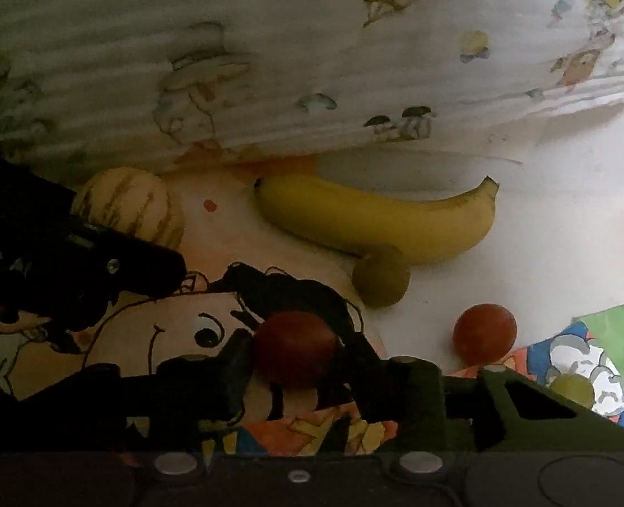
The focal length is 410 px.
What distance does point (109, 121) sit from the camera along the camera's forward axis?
15.6 cm

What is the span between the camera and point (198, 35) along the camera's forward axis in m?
0.138

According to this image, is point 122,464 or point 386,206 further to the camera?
point 386,206

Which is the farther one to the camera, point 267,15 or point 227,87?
point 227,87

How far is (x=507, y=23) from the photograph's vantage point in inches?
6.45

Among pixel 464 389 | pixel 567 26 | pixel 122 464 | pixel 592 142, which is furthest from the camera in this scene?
pixel 592 142

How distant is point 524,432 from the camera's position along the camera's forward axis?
0.205ft

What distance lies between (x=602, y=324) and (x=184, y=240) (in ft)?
0.802

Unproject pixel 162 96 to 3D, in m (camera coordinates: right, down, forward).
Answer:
(-0.061, -0.064, 0.155)

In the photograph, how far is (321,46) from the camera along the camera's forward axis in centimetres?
15.7

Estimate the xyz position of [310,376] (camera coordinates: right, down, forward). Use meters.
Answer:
(0.000, 0.045, 0.149)

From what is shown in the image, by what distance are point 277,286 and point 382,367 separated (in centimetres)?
9.4

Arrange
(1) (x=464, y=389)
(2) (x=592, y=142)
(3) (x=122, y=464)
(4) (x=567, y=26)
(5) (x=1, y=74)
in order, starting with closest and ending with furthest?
(3) (x=122, y=464)
(1) (x=464, y=389)
(5) (x=1, y=74)
(4) (x=567, y=26)
(2) (x=592, y=142)

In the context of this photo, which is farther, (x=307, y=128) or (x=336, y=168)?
(x=336, y=168)

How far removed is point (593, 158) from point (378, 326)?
0.819 feet

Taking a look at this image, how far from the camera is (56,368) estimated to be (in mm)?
143

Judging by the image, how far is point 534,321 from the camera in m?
0.203

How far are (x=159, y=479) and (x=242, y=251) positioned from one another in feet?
0.511

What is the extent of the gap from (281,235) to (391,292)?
0.207ft

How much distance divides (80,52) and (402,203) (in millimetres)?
161

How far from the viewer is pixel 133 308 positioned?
0.560 ft

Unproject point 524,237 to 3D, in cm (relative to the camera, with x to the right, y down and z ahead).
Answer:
(13.8, -0.9, 24.8)

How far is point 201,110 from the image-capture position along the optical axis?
0.546 ft
